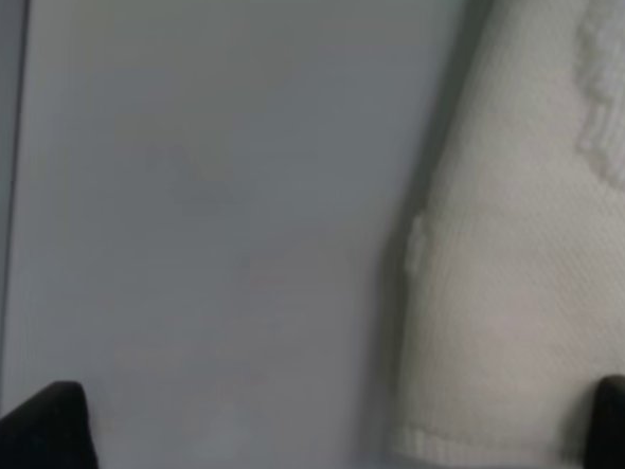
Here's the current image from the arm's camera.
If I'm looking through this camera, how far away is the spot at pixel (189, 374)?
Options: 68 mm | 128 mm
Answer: 128 mm
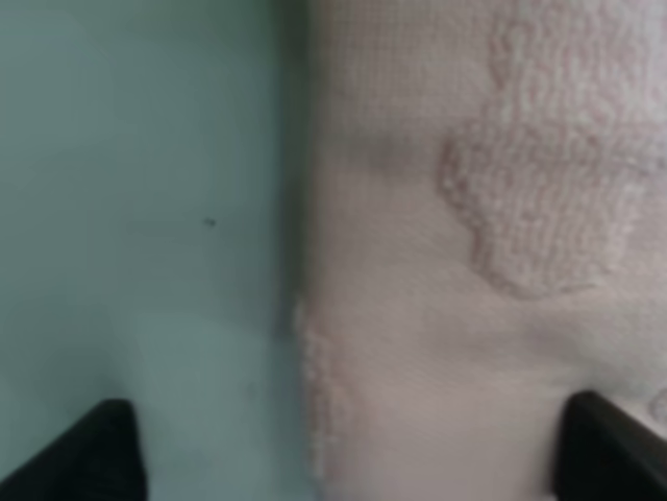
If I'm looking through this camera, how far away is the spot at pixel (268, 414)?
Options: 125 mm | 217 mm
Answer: 125 mm
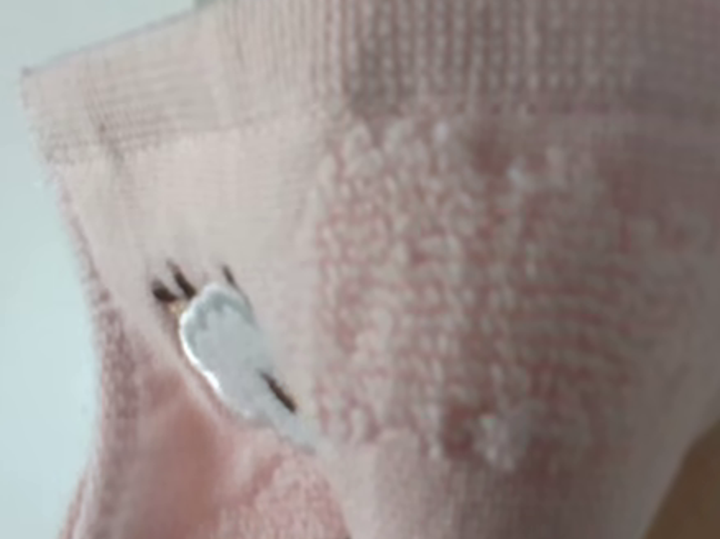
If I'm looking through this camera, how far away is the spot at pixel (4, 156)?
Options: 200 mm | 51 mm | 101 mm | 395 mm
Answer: 395 mm
